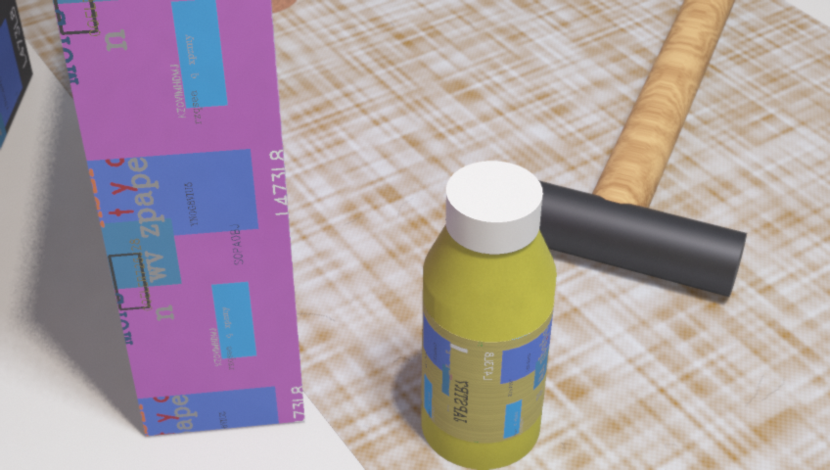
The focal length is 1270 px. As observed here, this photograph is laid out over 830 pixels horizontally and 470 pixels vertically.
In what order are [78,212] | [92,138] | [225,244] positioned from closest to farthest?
[92,138] → [225,244] → [78,212]

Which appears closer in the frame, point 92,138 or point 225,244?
point 92,138

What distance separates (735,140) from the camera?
23.54 inches

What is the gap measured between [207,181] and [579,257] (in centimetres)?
19.7

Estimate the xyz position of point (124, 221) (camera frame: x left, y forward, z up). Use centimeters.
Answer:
(9.0, 39.5, 0.4)

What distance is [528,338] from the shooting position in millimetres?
412

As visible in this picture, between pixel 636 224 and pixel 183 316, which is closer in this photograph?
pixel 183 316

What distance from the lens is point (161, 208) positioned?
0.39 m

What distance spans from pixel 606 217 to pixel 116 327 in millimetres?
202

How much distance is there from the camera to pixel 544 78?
63.6cm

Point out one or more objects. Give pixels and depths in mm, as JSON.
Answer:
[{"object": "bottle", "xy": [486, 319], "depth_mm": 402}]

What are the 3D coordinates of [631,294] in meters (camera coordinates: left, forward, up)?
(-0.089, 0.520, -0.024)

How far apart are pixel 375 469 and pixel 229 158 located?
0.13 metres

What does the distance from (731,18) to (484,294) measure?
344mm

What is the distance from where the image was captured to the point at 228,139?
0.38m

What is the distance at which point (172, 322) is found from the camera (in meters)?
0.43

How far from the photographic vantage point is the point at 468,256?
397 mm

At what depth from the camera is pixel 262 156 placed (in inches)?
15.15
